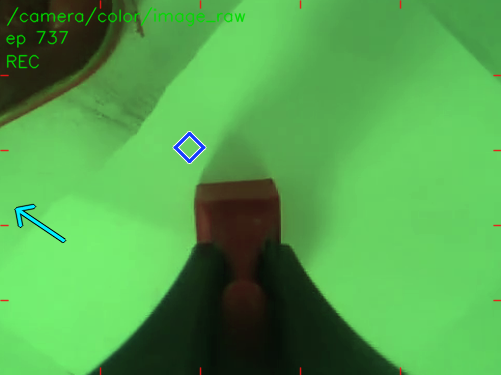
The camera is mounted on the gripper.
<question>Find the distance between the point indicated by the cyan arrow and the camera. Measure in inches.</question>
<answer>roughly 6.5 inches</answer>
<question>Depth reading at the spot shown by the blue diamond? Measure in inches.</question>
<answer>roughly 6.5 inches</answer>
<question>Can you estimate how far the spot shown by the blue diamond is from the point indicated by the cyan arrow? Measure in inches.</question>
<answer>roughly 2.3 inches</answer>
